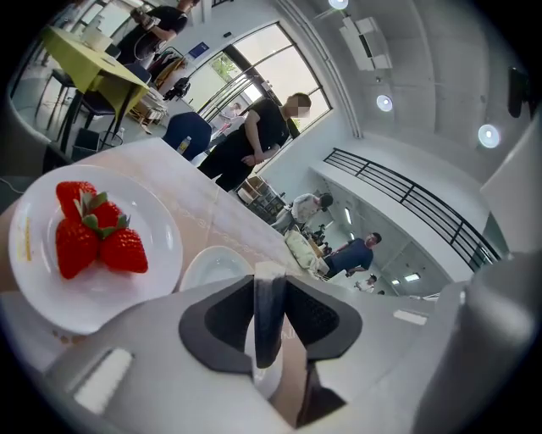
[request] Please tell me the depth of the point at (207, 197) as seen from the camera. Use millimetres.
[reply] 253mm
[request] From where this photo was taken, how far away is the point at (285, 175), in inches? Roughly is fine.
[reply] 175in
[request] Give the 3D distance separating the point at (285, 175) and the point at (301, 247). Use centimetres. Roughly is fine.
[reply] 428cm
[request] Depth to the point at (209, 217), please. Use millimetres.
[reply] 214mm
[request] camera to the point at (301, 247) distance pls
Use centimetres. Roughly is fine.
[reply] 47cm
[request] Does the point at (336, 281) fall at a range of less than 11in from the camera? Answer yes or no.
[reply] no
